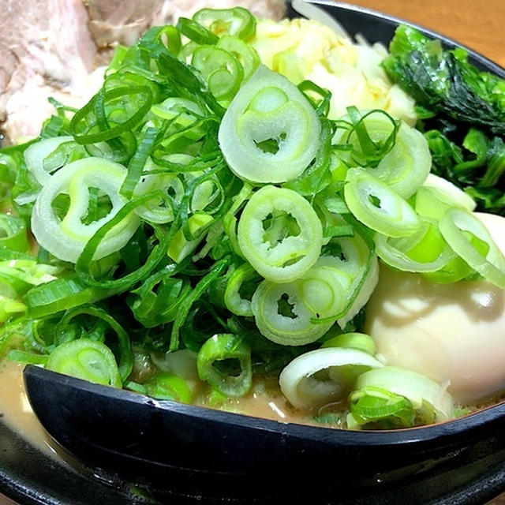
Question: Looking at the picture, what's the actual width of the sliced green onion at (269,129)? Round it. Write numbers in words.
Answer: two centimetres

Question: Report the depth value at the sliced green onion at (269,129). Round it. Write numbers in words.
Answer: nineteen centimetres

